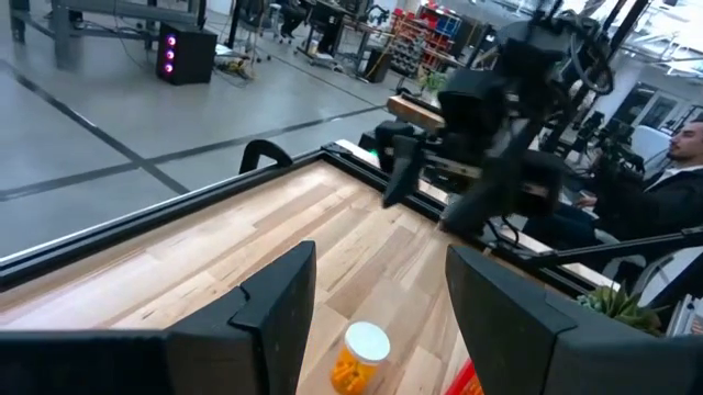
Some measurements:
How far ahead of the fingertips is the white cap at [367, 341], measured along the gripper's pointing direction? Tell me briefly. 181 mm more.
Based on the wrist camera, what up or down move of the end effector aligns it with the white cap at [367, 341]? Tell me briefly. Estimate: 192 mm down.
